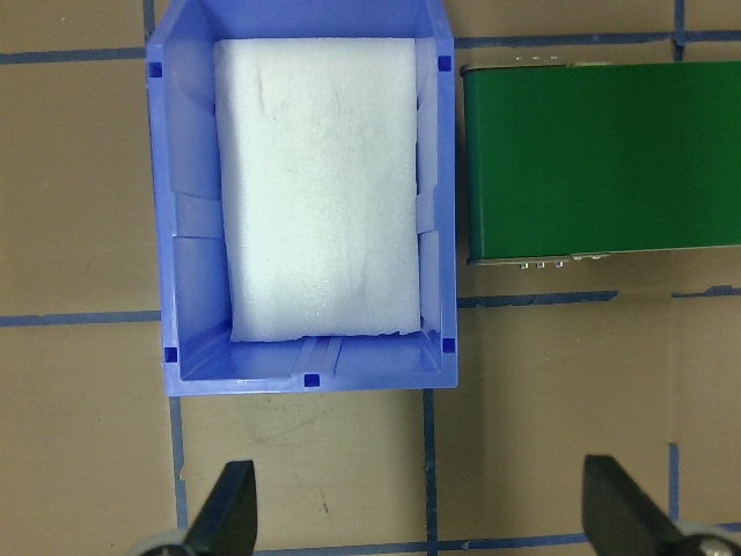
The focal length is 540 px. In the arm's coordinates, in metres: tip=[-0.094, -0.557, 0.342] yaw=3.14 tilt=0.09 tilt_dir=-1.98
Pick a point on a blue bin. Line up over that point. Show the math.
Blue bin: pixel (204, 364)
Spot straight below the gripper: (378, 334)
Gap right in the image ≈ -0.134 m
Gap up in the image ≈ -0.009 m
Image right, in the arm's axes = (cos(yaw), sin(yaw)) = (cos(3.14), sin(3.14)) = (-1.000, 0.002)
Image up, in the arm's axes = (-sin(yaw), cos(yaw)) = (-0.002, -1.000)
Move = gap right × image right + gap up × image up = -0.134 × (-1.000, 0.002) + (-0.009) × (-0.002, -1.000) = (0.134, 0.009) m
New position = tip + move = (-0.094, -0.557) + (0.134, 0.009) = (0.040, -0.548) m
Length of the move = √(0.134² + 0.009²) = 0.134 m
Lined up already (within 0.02 m)? 0.134 ≥ 0.02, so no
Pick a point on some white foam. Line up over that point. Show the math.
White foam: pixel (317, 112)
Spot straight below the gripper: (378, 334)
Gap right in the image ≈ -0.047 m
Gap up in the image ≈ 0.194 m
Image right, in the arm's axes = (cos(yaw), sin(yaw)) = (cos(3.14), sin(3.14)) = (-1.000, 0.002)
Image up, in the arm's axes = (-sin(yaw), cos(yaw)) = (-0.002, -1.000)
Move = gap right × image right + gap up × image up = -0.047 × (-1.000, 0.002) + 0.194 × (-0.002, -1.000) = (0.047, -0.194) m
New position = tip + move = (-0.094, -0.557) + (0.047, -0.194) = (-0.047, -0.751) m
Length of the move = √(0.047² + (-0.194)²) = 0.200 m
Lined up already (within 0.02 m)? 0.200 ≥ 0.02, so no
